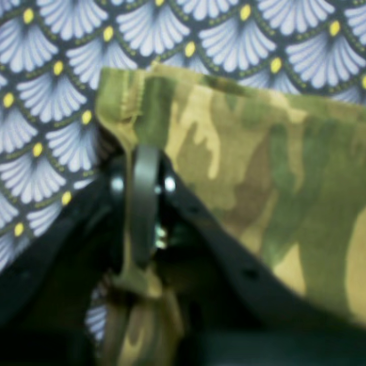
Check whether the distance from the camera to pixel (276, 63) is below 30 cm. yes
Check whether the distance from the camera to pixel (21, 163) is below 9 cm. no
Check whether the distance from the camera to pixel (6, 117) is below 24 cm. yes
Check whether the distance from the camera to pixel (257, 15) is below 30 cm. yes
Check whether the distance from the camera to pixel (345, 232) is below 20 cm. yes
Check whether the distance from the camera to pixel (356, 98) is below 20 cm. yes
